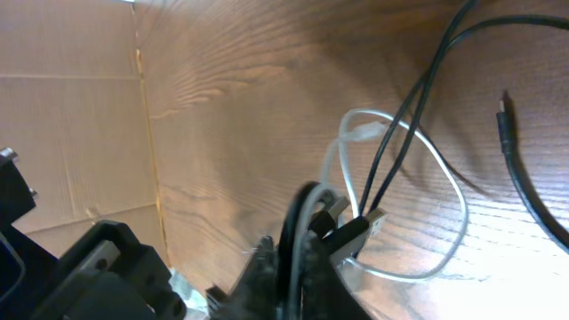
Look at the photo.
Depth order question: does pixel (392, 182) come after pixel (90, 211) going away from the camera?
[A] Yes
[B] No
[B]
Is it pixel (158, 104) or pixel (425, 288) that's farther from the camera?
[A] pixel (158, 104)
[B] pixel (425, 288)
[A]
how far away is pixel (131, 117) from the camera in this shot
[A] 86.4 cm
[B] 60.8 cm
[A]
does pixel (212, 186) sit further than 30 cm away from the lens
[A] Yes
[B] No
[A]
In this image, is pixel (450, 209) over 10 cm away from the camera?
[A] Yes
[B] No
[A]
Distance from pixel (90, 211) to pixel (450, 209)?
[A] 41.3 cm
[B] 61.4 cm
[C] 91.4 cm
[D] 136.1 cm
[C]
